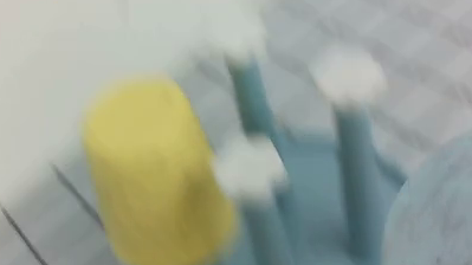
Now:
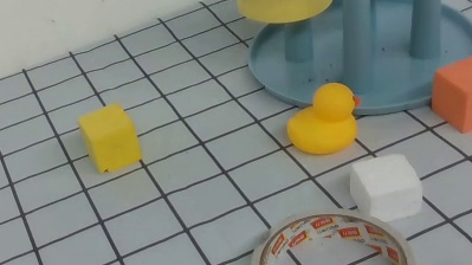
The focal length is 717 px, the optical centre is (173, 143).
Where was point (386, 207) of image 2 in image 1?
out of view
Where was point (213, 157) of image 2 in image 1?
out of view
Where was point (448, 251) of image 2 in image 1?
out of view
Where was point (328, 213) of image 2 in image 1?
out of view
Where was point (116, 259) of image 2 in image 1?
out of view
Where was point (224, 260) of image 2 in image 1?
out of view
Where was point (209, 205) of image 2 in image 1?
out of view
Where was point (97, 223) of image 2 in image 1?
out of view
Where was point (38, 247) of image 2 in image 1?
out of view
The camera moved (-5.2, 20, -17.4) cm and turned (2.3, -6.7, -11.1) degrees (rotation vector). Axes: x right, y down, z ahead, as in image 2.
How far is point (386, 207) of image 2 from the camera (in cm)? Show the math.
Match in image 1: out of view, so can't triangulate
Depth by eye ≈ 44.6 cm
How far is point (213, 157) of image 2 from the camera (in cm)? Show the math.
Match in image 1: out of view, so can't triangulate
Depth by eye ≈ 53.7 cm
